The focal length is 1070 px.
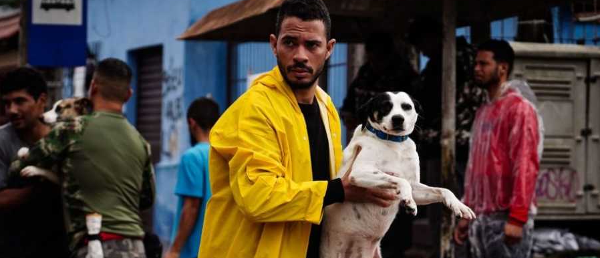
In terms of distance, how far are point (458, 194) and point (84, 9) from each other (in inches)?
152

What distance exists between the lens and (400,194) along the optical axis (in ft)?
13.2

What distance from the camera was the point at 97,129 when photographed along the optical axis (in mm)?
6026

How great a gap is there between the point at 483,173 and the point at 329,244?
3301 millimetres

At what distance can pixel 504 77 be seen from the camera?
295 inches

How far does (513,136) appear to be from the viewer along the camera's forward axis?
7213 mm

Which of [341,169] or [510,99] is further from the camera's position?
[510,99]

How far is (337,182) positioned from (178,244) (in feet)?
12.6

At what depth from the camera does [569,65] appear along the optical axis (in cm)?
1134

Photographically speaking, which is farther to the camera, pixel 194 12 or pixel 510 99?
pixel 194 12

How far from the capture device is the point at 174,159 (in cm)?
1754

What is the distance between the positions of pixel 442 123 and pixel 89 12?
47.9ft

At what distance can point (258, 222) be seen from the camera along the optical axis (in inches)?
157

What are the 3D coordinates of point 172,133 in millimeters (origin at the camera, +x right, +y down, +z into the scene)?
(-2107, 72, 17664)

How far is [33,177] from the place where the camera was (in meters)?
5.93

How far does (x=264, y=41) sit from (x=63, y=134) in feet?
18.2

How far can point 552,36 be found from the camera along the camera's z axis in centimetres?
1198

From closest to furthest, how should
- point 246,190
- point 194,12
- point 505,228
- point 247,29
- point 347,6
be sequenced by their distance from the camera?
1. point 246,190
2. point 505,228
3. point 347,6
4. point 247,29
5. point 194,12

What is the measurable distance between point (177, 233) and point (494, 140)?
2339 mm

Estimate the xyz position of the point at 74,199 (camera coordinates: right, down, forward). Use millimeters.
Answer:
(-1246, 390, 5924)

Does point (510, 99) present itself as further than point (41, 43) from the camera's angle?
No

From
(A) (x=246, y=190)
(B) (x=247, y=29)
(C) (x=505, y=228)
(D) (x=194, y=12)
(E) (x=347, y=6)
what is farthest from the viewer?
(D) (x=194, y=12)

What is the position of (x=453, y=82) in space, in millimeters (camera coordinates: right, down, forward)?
(1119, -339, 7857)
